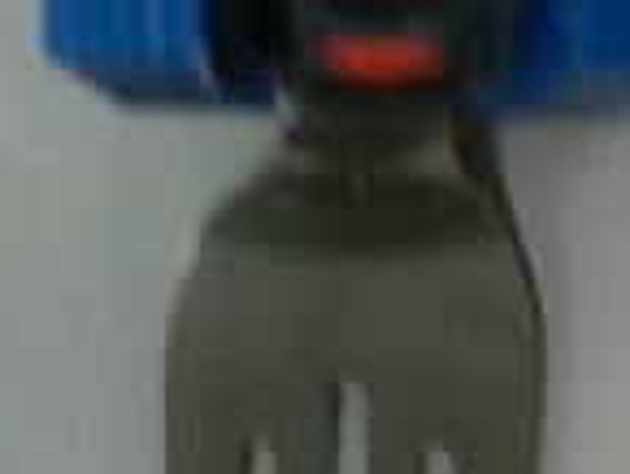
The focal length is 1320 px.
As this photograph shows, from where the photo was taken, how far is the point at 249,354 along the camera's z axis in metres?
0.151

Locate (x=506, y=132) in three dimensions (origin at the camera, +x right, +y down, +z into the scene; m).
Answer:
(0.021, -0.011, 0.148)

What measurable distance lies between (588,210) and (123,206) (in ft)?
0.170

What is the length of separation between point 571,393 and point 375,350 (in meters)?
0.024

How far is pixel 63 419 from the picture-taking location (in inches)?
6.23

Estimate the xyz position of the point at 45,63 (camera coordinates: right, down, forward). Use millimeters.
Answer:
(-30, -19, 145)

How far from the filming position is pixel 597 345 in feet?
0.510

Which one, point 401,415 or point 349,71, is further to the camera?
point 401,415

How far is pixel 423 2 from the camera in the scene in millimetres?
106

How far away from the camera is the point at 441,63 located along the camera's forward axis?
0.362 ft

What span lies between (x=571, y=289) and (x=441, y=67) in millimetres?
50

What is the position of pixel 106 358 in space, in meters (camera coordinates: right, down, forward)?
(-0.025, 0.014, 0.156)

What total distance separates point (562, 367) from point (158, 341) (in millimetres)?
47

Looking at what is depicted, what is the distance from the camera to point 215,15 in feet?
0.329

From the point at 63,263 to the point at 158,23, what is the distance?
0.205ft

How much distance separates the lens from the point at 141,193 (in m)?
0.150

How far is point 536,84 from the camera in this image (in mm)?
109

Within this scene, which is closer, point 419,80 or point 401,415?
point 419,80

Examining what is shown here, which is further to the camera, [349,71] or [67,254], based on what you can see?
[67,254]

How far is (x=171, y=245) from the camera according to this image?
0.152m
